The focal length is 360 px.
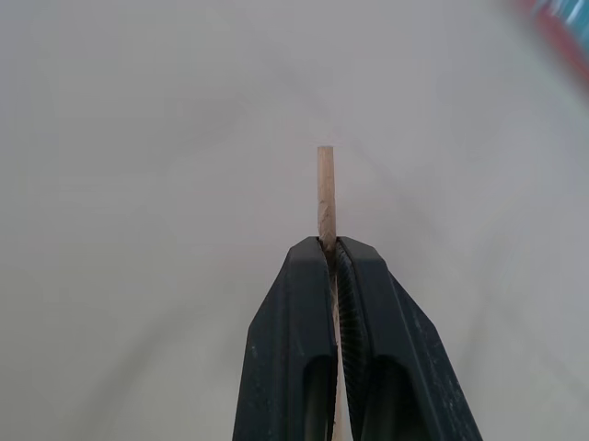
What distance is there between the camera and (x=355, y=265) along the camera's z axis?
77mm

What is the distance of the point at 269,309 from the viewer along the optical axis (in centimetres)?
6.8

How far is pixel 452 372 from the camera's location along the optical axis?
61mm

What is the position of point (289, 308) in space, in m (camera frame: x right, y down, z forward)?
(-0.001, 0.015, 0.065)

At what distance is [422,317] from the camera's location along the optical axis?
0.224ft

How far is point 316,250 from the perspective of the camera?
0.08 metres

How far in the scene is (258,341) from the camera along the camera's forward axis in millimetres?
64

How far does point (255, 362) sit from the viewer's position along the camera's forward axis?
0.201 ft

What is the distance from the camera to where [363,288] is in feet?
0.23

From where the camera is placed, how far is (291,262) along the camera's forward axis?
7.5cm
